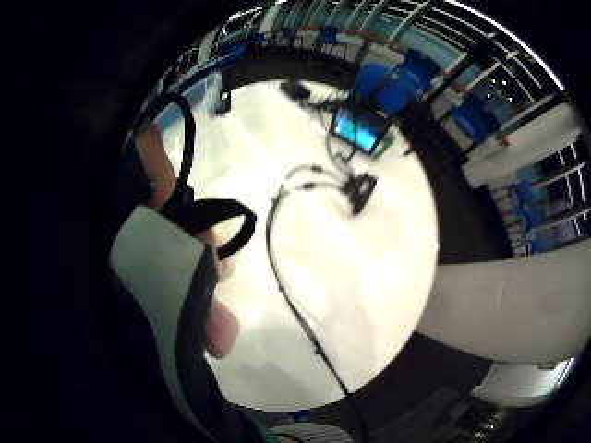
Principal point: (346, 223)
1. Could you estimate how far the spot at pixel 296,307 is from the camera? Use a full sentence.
The spot at pixel 296,307 is at a depth of 22.9 cm.
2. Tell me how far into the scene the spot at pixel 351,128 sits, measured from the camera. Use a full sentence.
The spot at pixel 351,128 is at a depth of 31.2 cm.
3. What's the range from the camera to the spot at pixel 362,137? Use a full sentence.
The camera sees the spot at pixel 362,137 at a depth of 31.9 cm.
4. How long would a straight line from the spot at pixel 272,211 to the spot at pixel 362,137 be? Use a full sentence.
The spot at pixel 362,137 lies at a distance from the spot at pixel 272,211 of about 25.9 cm.
